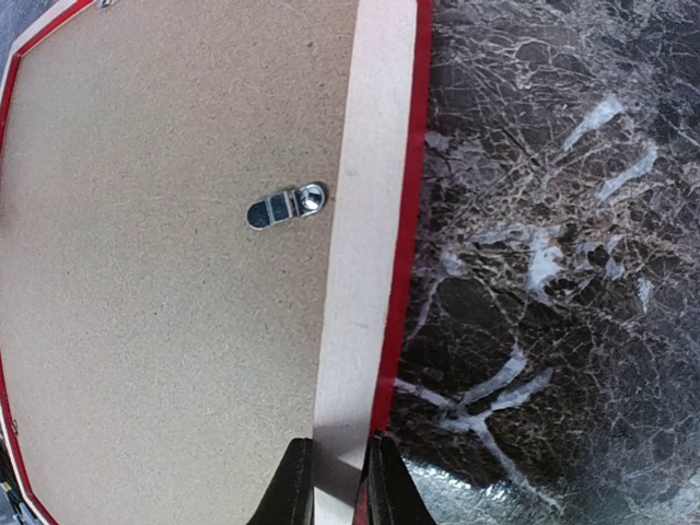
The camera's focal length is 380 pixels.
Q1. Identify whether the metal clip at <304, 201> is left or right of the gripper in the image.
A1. Confirmed: left.

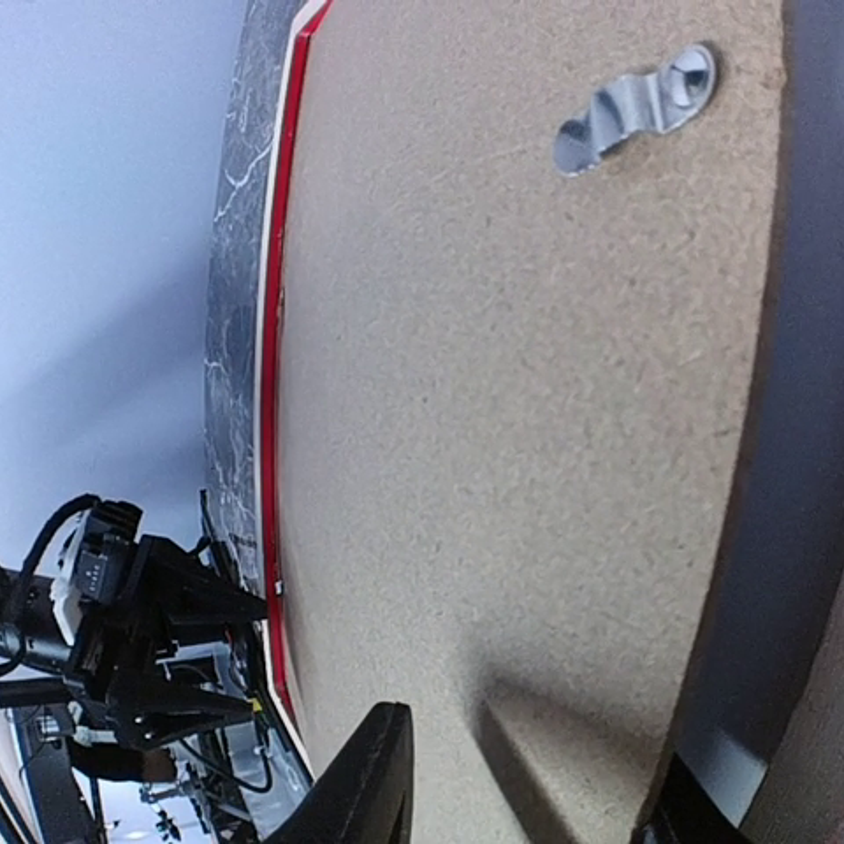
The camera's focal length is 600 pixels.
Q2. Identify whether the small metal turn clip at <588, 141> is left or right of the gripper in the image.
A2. Confirmed: right.

